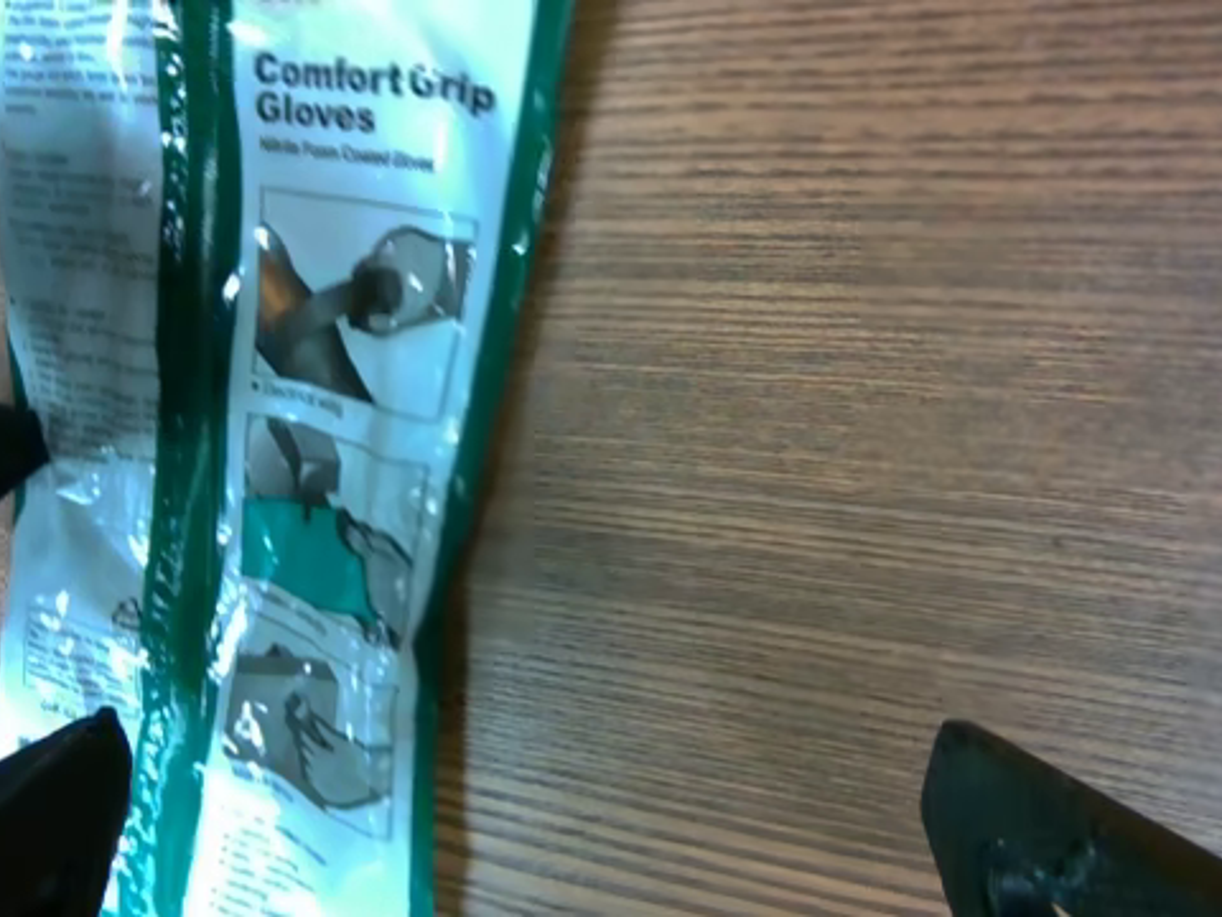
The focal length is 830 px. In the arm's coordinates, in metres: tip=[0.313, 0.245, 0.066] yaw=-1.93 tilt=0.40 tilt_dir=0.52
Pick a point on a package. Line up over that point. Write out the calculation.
Package: at (271, 156)
Spot straight below the gripper: (646, 565)
Offset right in the image ≈ -0.078 m
Offset up in the image ≈ 0.082 m
Image right, in the arm's axes = (cos(yaw), sin(yaw)) = (cos(-1.93), sin(-1.93)) = (-0.352, -0.936)
Image up, in the arm's axes = (-sin(yaw), cos(yaw)) = (0.936, -0.352)
Move = offset right × image right + offset up × image up = -0.078 × (-0.352, -0.936) + 0.082 × (0.936, -0.352) = (0.104, 0.044) m
Goal = tip + move = (0.313, 0.245) + (0.104, 0.044) = (0.417, 0.289) m
Distance to move = √(0.104² + 0.044²) = 0.113 m
Lined up to begin with (within 0.02 m)? 0.113 ≥ 0.02, so no
